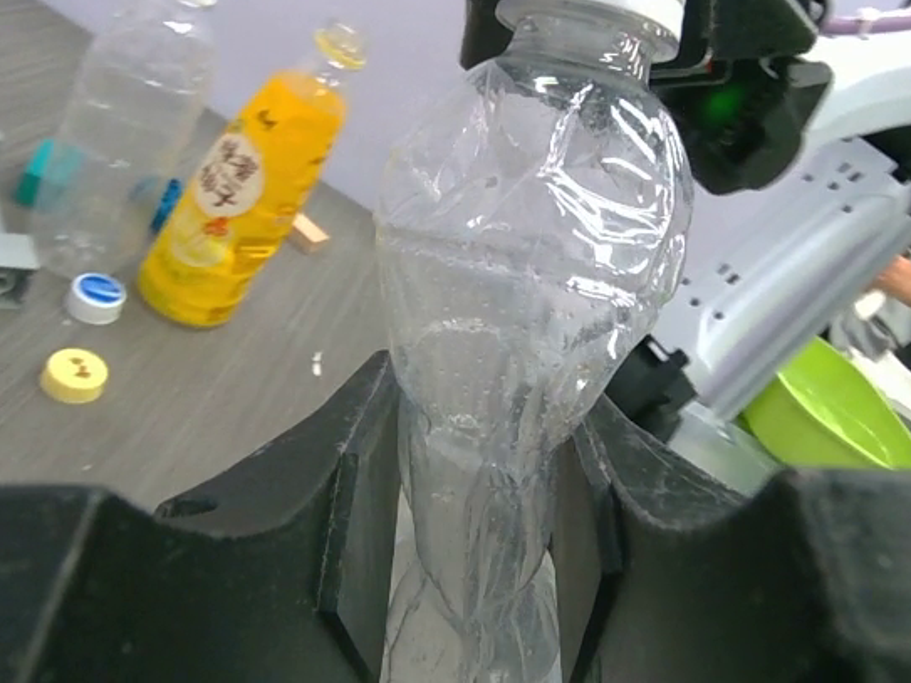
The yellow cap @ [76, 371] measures three centimetres across.
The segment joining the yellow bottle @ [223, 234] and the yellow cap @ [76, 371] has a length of eleven centimetres.
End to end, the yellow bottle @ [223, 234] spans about twenty-two centimetres.
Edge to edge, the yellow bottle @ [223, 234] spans six centimetres.
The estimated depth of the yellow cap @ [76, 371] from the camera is thirty-eight centimetres.
